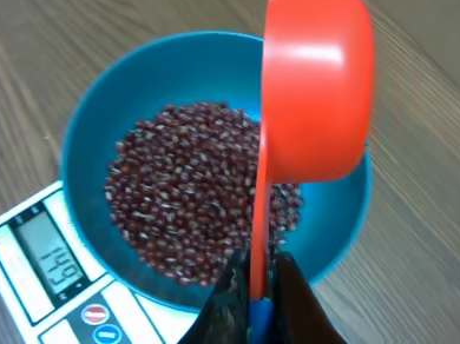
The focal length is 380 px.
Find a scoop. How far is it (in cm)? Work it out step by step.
Pixel: (317, 57)
Edge pixels: (261, 139), (363, 146)
Apparent span = √((363 - 261)² + (146 - 139)²) = 102 px
True span ≈ 2.8 cm
Depth = focal length × true span / apparent span = 380 × 2.8 / 102 = 10.4 cm
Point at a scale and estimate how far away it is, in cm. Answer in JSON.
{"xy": [71, 304], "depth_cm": 23.4}
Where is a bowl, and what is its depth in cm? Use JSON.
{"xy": [195, 66], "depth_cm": 26.4}
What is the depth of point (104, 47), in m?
0.349
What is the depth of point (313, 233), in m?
0.247
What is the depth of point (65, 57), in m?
0.335
